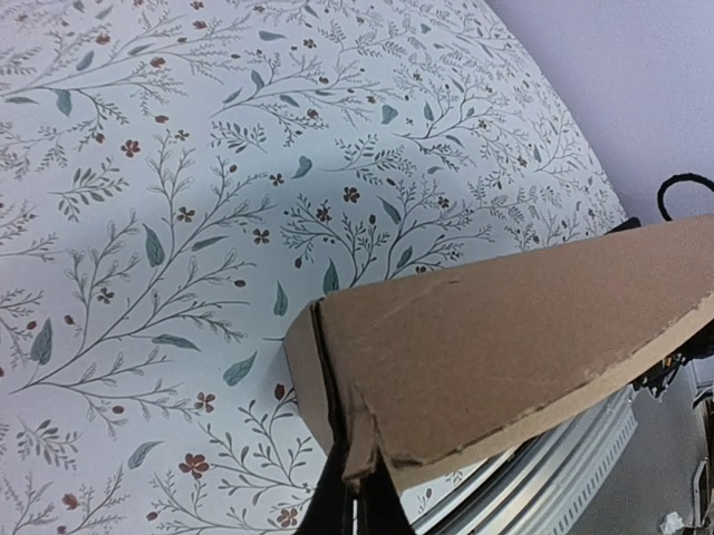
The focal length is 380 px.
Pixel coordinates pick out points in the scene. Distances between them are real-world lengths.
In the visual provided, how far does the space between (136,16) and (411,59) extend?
1.120ft

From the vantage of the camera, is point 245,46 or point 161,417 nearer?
point 161,417

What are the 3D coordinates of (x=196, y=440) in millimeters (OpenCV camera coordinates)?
(-107, 122, 226)

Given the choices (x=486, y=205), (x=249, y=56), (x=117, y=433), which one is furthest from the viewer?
(x=486, y=205)

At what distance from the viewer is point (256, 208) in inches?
11.76

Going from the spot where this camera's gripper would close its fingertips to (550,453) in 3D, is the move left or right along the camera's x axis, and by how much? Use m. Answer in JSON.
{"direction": "right", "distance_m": 0.214}

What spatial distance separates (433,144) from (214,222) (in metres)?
0.255

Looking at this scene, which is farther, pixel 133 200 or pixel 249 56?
pixel 249 56

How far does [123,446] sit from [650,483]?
2.306ft

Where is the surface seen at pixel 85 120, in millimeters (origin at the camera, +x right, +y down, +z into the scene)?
(-232, -122, 258)

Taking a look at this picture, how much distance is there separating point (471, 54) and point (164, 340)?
574 millimetres

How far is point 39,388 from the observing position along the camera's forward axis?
0.623 feet

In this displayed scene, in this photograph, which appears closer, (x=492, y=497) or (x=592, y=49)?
(x=492, y=497)

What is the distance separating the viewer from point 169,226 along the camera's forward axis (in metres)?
0.265

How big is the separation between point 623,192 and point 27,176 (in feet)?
2.930

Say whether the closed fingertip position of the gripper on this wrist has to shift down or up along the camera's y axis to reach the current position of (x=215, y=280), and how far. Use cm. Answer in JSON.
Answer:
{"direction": "up", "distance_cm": 3.9}

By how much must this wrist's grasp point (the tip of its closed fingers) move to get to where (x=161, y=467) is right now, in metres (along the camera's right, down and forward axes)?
(-0.130, 0.087, 0.117)

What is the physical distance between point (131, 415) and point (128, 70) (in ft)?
0.988

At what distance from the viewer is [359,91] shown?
0.389 m

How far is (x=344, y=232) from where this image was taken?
325 millimetres

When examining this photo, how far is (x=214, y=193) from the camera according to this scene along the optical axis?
288 millimetres

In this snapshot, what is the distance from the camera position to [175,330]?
9.64 inches

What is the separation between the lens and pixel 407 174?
0.376m

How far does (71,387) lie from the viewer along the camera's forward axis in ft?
0.661

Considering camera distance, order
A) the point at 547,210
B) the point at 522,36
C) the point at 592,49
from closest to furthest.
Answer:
the point at 547,210 < the point at 592,49 < the point at 522,36

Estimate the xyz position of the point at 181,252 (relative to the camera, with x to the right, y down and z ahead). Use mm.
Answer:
(-128, -7, 264)

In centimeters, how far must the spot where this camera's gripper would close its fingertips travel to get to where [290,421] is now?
18.2
